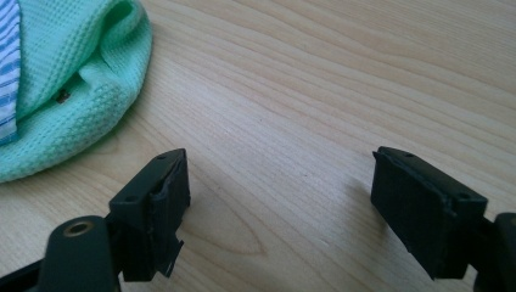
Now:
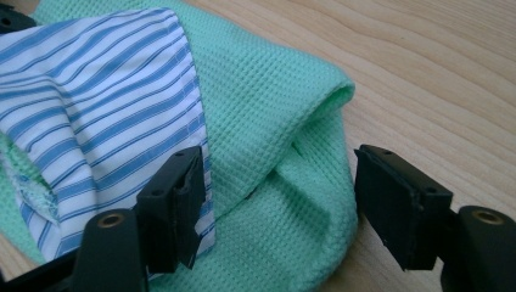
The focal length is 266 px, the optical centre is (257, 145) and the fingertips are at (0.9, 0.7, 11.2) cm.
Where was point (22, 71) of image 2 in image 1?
out of view
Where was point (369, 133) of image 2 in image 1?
[175, 52]
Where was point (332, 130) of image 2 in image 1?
[135, 47]
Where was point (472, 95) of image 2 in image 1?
[264, 22]
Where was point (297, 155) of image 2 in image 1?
[106, 66]
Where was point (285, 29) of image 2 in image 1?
out of view
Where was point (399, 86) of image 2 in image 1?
[208, 21]
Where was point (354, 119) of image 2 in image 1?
[165, 45]
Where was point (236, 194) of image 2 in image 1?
[41, 91]
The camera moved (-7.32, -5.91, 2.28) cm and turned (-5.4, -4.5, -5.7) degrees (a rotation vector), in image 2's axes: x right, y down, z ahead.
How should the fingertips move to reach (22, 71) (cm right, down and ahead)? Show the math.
Match in image 1: out of view, so can't triangulate
Depth by eye: about 10.2 cm
Right of the camera = (x - centre x) * depth / focal length = (22 - 257) * 10.2 / 266 = -9.0 cm
Down from the camera = (y - centre y) * depth / focal length = (71 - 145) * 10.2 / 266 = -2.8 cm
Offset = (right, down, depth) - fingertips = (-9.0, -2.8, 10.2) - (0.9, 0.7, 11.2) = (-9.9, -3.5, -1.0) cm
If I closed now, would that point be between the fingertips? no
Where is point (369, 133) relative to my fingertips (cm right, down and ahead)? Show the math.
Match in image 1: (175, 52)
Lens distortion: small
Without the rotation = (175, 52) rotated by (5.4, 4.5, 5.7) degrees = (206, 18)
Parallax in x = 206 - 369 = -163 px
Pixels from centre = 206 - 257 = -51 px
Depth = (focal length * move right - pixels from centre * move ahead) / parallax = (266 * (-7.32) - (-51) * 2.28) / (-163) = (-1947.12 - (-116.28)) / (-163) = -1830.84 / (-163) = 11.2 cm
Right of the camera = (x - centre x) * depth / focal length = (369 - 257) * 11.2 / 266 = 4.7 cm
Down from the camera = (y - centre y) * depth / focal length = (133 - 145) * 11.2 / 266 = -0.5 cm
Offset = (right, down, depth) - fingertips = (4.7, -0.5, 11.2) - (0.9, 0.7, 11.2) = (3.8, -1.2, 0.0) cm
If I closed now, would that point be between the fingertips? maybe
